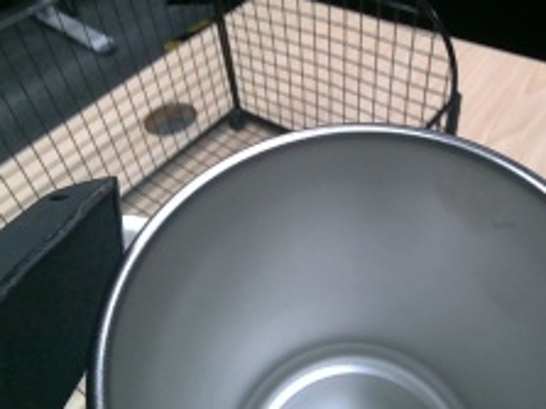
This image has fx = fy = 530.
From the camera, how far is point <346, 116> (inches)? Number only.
18.5
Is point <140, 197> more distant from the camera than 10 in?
Yes.
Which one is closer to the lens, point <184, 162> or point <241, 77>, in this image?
point <184, 162>
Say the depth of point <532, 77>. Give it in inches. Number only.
18.9
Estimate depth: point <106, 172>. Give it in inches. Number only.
17.8
